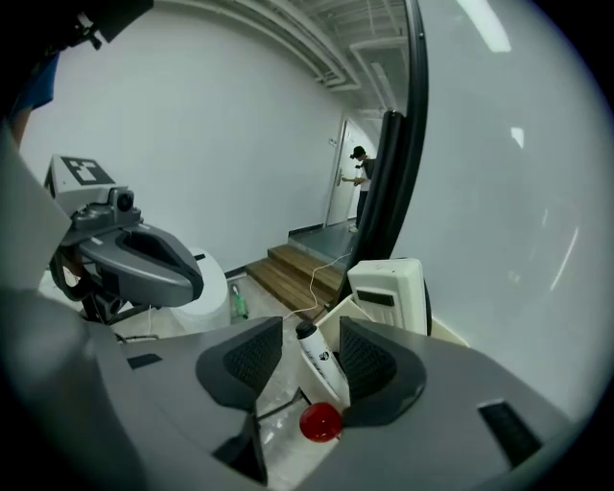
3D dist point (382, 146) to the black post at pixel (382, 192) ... 5cm
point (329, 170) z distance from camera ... 219cm
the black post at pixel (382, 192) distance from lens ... 13cm
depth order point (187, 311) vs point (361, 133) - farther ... point (361, 133)
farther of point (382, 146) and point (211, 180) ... point (211, 180)
